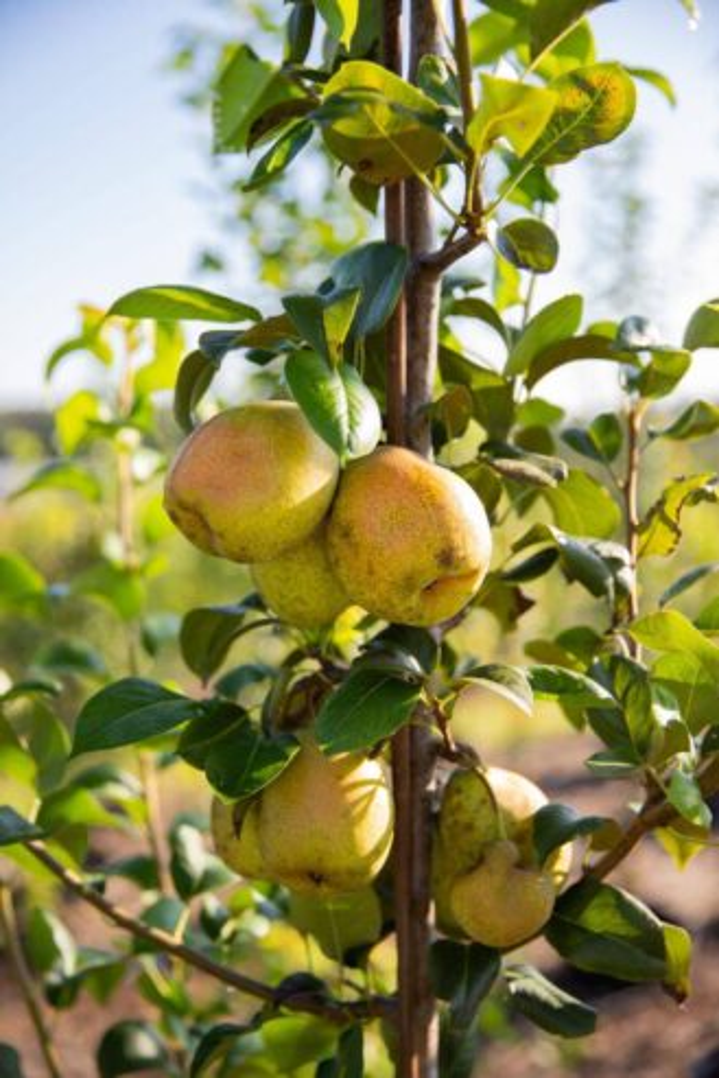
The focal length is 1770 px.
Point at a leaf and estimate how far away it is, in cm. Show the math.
Pixel: (182, 305)
Opposite edges: (114, 302), (258, 311)
Size in the image = sqrt((258 - 114)**2 + (311 - 302)**2) = 144 px
Real size ~ 6.3 cm
Distance = focal length * real size / size in the image = 1770 * 6.3 / 144 = 77.4 cm
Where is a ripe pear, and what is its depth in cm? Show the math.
Pixel: (407, 539)
Opposite edges: (366, 458), (449, 617)
Size in the image = sqrt((449 - 366)**2 + (617 - 458)**2) = 179 px
Real size ~ 7.5 cm
Distance = focal length * real size / size in the image = 1770 * 7.5 / 179 = 74.2 cm
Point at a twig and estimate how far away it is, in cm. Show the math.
Pixel: (208, 963)
Opposite edges: (25, 845), (392, 1015)
Size in the image = sqrt((392 - 25)**2 + (1015 - 845)**2) = 404 px
Real size ~ 20.6 cm
Distance = focal length * real size / size in the image = 1770 * 20.6 / 404 = 90.3 cm
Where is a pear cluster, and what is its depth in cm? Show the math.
Pixel: (331, 519)
Opposite edges: (173, 466), (484, 576)
Size in the image = sqrt((484 - 173)**2 + (576 - 466)**2) = 330 px
Real size ~ 13.7 cm
Distance = focal length * real size / size in the image = 1770 * 13.7 / 330 = 73.5 cm
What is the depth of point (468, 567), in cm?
74.5
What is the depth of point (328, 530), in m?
0.748
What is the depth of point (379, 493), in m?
0.729
